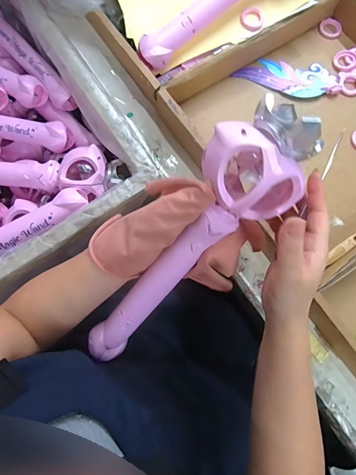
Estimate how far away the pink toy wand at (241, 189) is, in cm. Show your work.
Opposite edges: (272, 94), (108, 360)
Real span ≈ 33.7 cm
Apparent span = √((272 − 108)² + (360 − 94)²) = 312 px
Focal length ≈ 320 px
Distance = focal length × real span ÷ apparent span = 320 × 33.7 ÷ 312 = 34.6 cm
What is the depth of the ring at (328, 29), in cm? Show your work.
Opposite edges: (318, 28), (342, 28)
Real span ≈ 4.1 cm
Apparent span = 342 − 318 = 24 px
Distance = focal length × real span ÷ apparent span = 320 × 4.1 ÷ 24 = 54.7 cm
